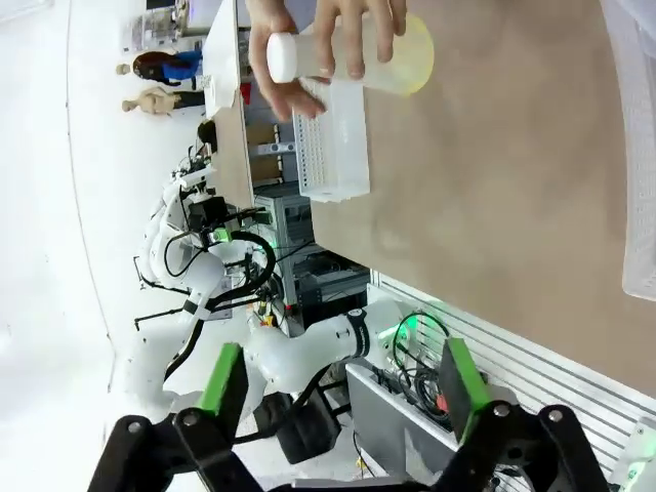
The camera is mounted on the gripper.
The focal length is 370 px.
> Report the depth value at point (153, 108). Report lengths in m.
Around 3.73 metres
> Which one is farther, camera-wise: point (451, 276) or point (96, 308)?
Point (96, 308)
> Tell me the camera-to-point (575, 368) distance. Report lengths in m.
Around 0.50 metres
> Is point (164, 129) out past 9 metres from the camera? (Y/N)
N
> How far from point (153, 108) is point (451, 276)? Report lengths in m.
Around 4.20 metres
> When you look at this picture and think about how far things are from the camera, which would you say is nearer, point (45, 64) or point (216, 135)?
Point (216, 135)
